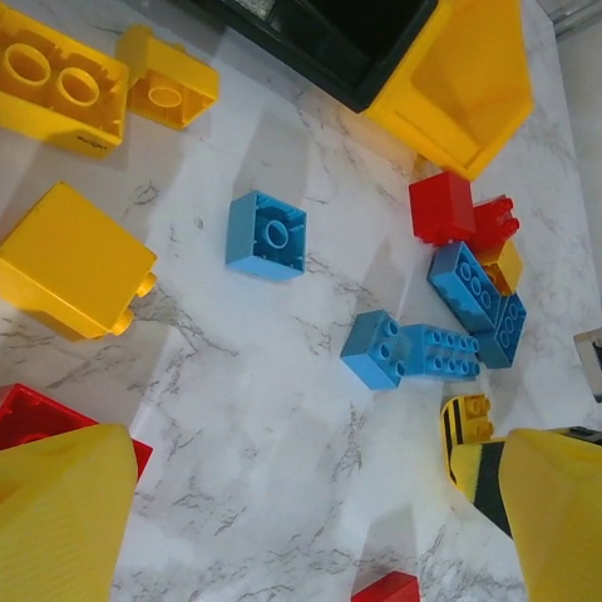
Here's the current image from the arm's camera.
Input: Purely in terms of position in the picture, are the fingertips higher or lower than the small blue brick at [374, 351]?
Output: Lower.
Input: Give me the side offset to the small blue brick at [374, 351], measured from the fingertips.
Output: Right: 0.029m.
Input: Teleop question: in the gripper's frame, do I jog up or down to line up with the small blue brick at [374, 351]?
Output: Down.
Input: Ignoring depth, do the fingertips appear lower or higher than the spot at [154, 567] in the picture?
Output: Higher.
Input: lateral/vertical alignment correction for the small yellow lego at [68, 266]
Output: Left: 0.075m, then up: 0.009m.
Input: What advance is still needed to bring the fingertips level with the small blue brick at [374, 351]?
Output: 0.144m.
